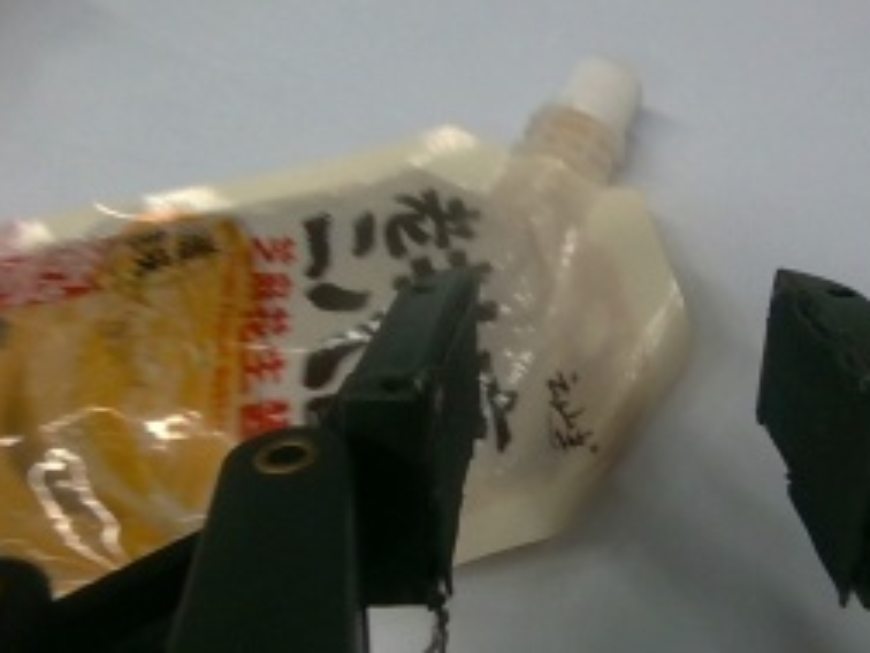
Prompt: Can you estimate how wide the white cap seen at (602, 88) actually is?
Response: about 1.6 centimeters

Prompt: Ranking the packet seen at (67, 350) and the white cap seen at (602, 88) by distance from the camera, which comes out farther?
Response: the white cap

